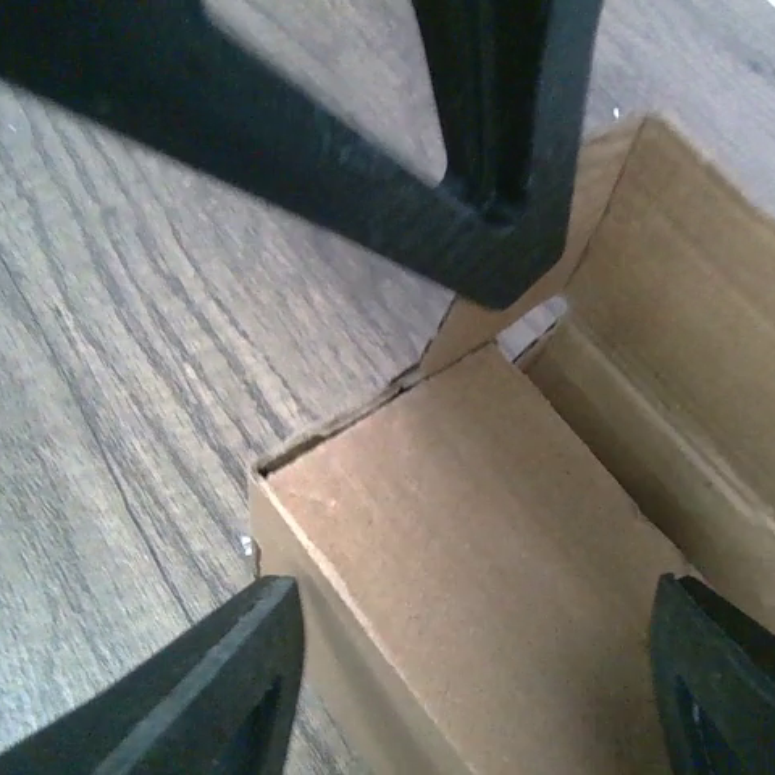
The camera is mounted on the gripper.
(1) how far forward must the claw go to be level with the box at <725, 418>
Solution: 21 mm
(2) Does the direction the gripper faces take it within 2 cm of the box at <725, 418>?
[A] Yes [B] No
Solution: B
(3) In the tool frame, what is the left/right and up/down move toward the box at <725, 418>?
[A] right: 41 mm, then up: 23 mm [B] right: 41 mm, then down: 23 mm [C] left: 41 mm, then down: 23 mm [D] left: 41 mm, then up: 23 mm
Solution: A
